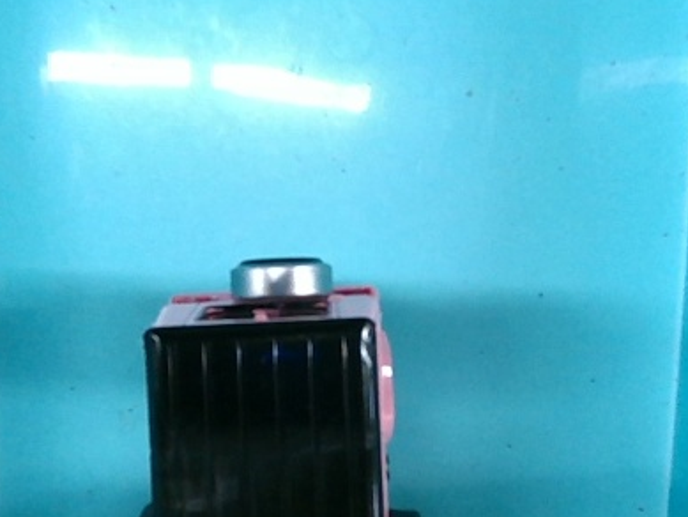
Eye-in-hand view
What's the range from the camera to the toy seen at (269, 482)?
roughly 12.2 centimetres

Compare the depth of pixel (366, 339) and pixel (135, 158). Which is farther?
pixel (135, 158)

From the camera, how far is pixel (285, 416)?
roughly 12.2 centimetres

